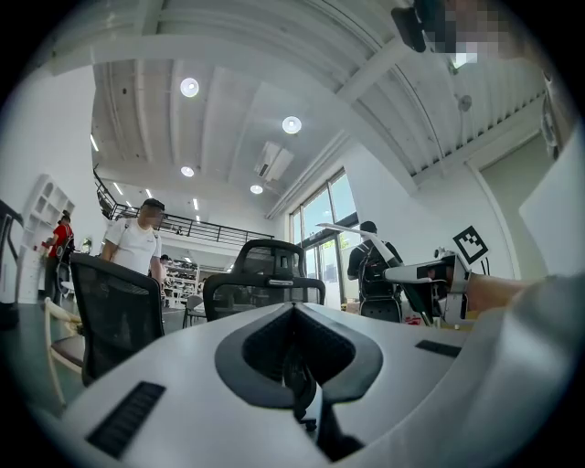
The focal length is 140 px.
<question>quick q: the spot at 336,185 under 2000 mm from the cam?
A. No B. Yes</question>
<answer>A.</answer>
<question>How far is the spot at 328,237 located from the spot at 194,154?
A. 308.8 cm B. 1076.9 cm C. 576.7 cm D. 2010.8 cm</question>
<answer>C.</answer>
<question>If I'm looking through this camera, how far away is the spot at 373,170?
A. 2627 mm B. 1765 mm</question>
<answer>A.</answer>
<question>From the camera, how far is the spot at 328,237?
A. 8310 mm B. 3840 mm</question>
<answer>B.</answer>
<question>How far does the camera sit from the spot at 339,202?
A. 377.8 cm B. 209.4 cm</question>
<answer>A.</answer>
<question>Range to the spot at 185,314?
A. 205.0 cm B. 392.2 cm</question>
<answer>A.</answer>
